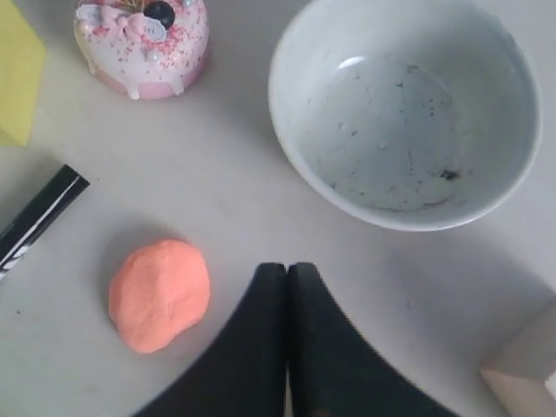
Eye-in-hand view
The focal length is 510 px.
* **the clay at x=160, y=288 L-R distance from jaws:** 5.8 cm to the left
* **fingers to the clay at x=160, y=288 forward along the approach axis:** 10.6 cm
